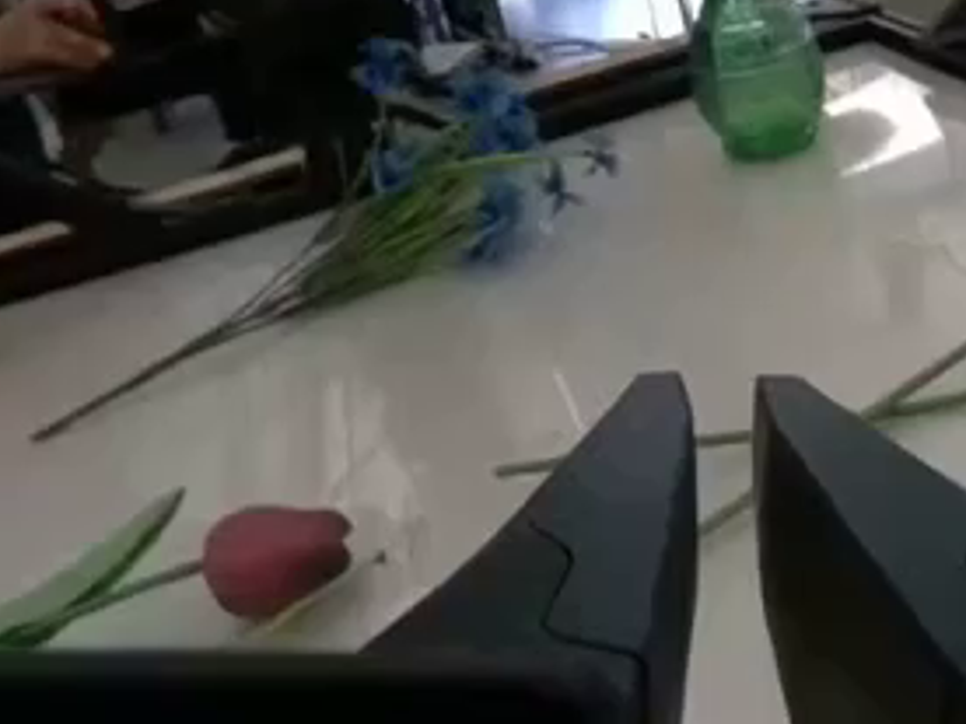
**Am I right that the red tulip seen at x=278, y=554 is wider than 2 centimetres? Return JSON.**
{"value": true}

**What's the depth to the red tulip seen at x=278, y=554 (centimetres)? Return JSON.**
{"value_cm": 35.4}

